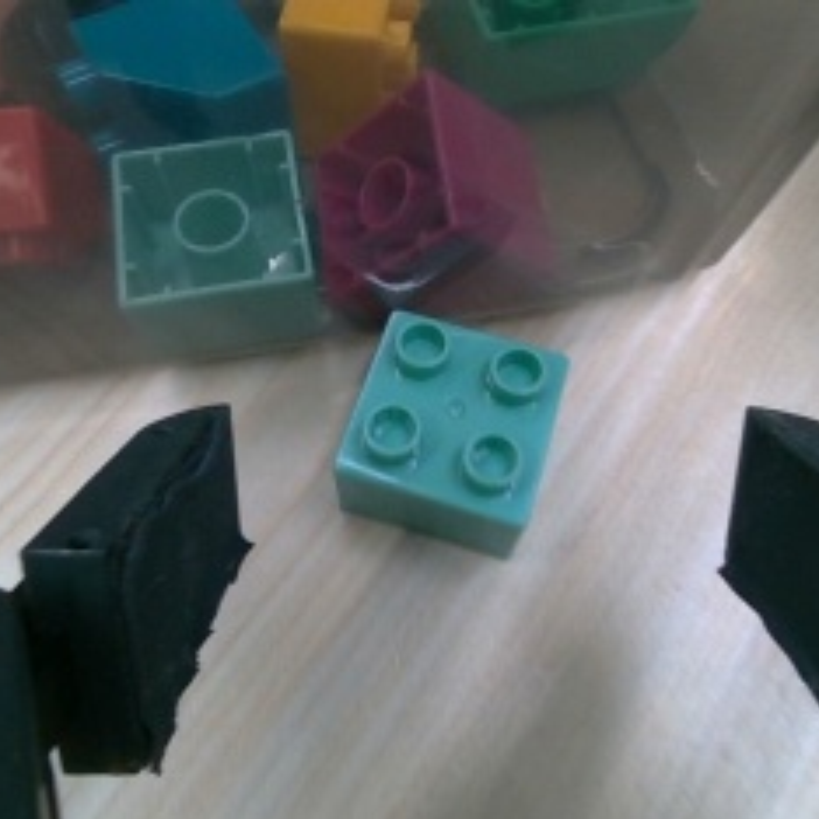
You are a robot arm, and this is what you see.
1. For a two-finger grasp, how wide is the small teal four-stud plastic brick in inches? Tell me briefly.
Somewhere near 1.2 inches.
